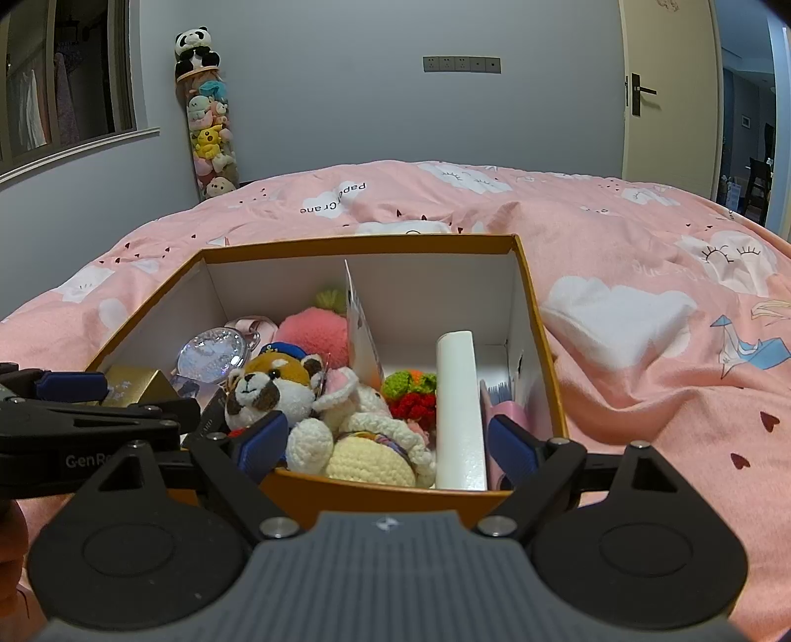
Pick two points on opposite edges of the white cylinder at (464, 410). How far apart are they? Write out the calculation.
Physical span ≈ 2.8 cm
Endpoints: (436, 410), (481, 410)
Span in pixels = 481 - 436 = 45 px
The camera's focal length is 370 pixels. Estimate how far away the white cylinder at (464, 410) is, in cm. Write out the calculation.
Depth = focal length · physical span / span in pixels = 370 · 2.8 / 45 = 23.0 cm
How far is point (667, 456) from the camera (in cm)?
16.0
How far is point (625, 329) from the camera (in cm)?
24.0
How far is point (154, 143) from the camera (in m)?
1.547
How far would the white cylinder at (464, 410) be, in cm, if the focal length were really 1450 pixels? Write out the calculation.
Depth = focal length · physical span / span in pixels = 1450 · 2.8 / 45 = 90.2 cm
